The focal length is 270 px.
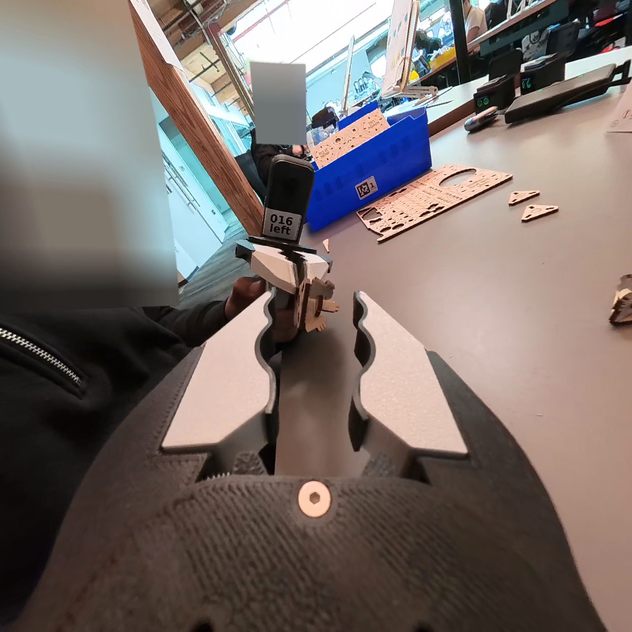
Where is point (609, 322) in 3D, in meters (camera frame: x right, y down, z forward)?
(0.175, 0.004, 0.158)

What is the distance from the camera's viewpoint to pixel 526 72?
0.54m

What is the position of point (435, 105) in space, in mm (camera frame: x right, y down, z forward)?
(412, -723, 910)

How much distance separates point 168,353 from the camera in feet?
0.98

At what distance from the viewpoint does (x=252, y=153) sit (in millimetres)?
2097

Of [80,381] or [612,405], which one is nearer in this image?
[612,405]

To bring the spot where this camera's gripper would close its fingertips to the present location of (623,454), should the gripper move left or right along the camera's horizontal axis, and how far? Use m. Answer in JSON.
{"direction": "right", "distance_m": 0.134}

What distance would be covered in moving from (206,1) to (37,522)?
6929 mm

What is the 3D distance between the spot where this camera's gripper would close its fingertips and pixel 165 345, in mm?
238

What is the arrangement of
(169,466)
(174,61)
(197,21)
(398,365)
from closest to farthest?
1. (169,466)
2. (398,365)
3. (174,61)
4. (197,21)

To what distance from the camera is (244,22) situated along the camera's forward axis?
15.786ft

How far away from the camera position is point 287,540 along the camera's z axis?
45 millimetres

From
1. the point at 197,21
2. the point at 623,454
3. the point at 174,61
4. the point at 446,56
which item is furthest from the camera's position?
the point at 197,21

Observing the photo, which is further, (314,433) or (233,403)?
(314,433)

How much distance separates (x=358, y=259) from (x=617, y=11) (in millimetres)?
3085

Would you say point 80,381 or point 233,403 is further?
point 80,381

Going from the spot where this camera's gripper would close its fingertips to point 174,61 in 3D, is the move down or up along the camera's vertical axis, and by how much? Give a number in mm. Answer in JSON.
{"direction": "up", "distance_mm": 1486}

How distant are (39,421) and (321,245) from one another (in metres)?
0.42

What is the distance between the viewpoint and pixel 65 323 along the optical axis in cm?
23.4

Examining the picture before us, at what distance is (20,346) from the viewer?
194mm

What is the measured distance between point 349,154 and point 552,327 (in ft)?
1.46

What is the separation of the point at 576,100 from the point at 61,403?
75.2 centimetres

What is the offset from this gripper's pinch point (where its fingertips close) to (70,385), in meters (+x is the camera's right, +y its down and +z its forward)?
(-0.192, 0.069, 0.055)

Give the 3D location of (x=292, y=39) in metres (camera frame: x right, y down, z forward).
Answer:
(-0.436, -5.130, 4.917)

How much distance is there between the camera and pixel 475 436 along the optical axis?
0.07m

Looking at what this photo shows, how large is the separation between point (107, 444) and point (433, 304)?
240 mm

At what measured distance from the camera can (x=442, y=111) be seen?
0.75m
